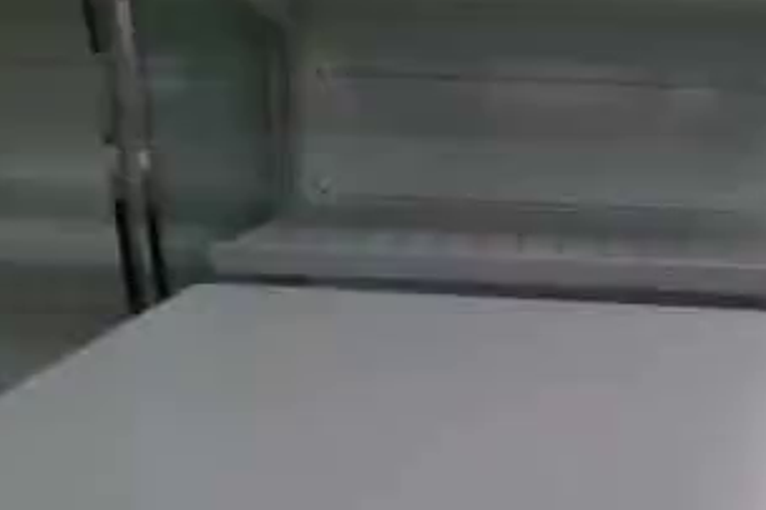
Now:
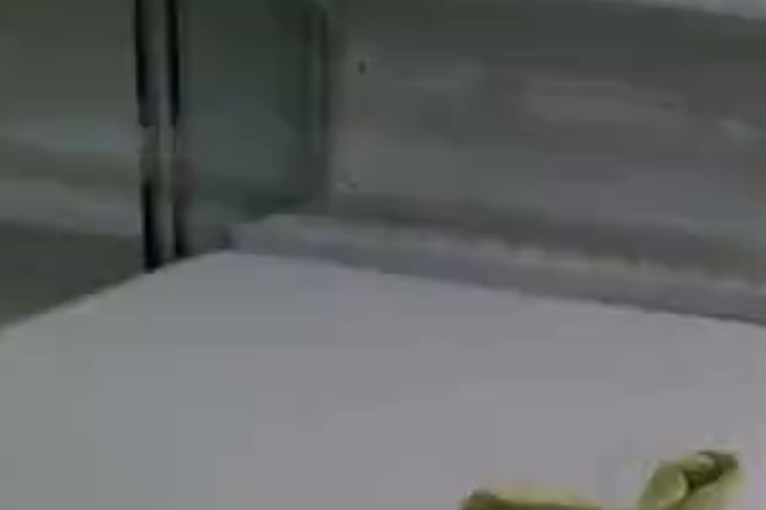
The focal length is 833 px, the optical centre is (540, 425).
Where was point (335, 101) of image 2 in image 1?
[298, 111]
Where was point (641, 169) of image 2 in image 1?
[606, 150]
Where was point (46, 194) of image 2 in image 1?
[24, 232]
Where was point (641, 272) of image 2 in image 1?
[613, 256]
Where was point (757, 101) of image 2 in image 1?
[713, 73]
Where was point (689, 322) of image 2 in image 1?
[657, 313]
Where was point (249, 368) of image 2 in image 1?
[245, 406]
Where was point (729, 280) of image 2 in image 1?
[699, 255]
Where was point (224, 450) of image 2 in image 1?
[231, 492]
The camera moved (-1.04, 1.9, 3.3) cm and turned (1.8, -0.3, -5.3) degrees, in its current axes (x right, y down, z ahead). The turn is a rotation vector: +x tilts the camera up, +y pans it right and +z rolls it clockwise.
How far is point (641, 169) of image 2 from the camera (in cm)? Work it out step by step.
Match in image 1: (606, 150)
Lens distortion: small
Corrected for the turn = (606, 150) rotated by (-1.8, 0.3, 5.3) degrees = (633, 186)
Shift in y = 186 − 169 = 17 px
Pixels from centre = 186 − 425 = -239 px
Depth = (focal length × move down − pixels from centre × move ahead) / shift = (833 × 1.9 − (-239) × 3.3) / 17 = (1582.7 − (-788.7)) / 17 = 2371.4 / 17 = 139.5 cm
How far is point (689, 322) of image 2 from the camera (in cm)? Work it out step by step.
Match in image 1: (657, 313)
Lens distortion: small
Corrected for the turn = (657, 313) rotated by (-1.8, 0.3, 5.3) degrees = (670, 351)
Shift in y = 351 − 322 = 29 px
Pixels from centre = 351 − 425 = -74 px
Depth = (focal length × move down − pixels from centre × move ahead) / shift = (833 × 1.9 − (-74) × 3.3) / 29 = (1582.7 − (-244.2)) / 29 = 1826.9 / 29 = 63.0 cm
